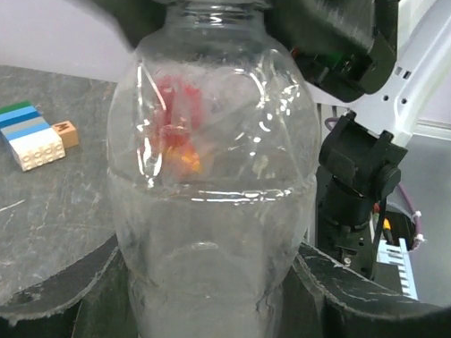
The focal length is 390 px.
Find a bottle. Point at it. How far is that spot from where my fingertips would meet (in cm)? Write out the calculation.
Where the fingertips would meet: at (207, 224), depth: about 14.9 cm
Bottle: at (213, 125), depth: about 8.2 cm
Forward = object depth - fingertip depth = 8.2 - 14.9 = -6.7 cm
Right of the fingertips: about 0.2 cm
Down from the fingertips: about -2.9 cm
Straight-line distance = sqrt(forward^2 + right^2 + down^2) = sqrt((-6.7)^2 + 0.2^2 + (-2.9)^2) = 7.3 cm
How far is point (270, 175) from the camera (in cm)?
8.4
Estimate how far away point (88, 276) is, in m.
0.087
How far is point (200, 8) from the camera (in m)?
0.090
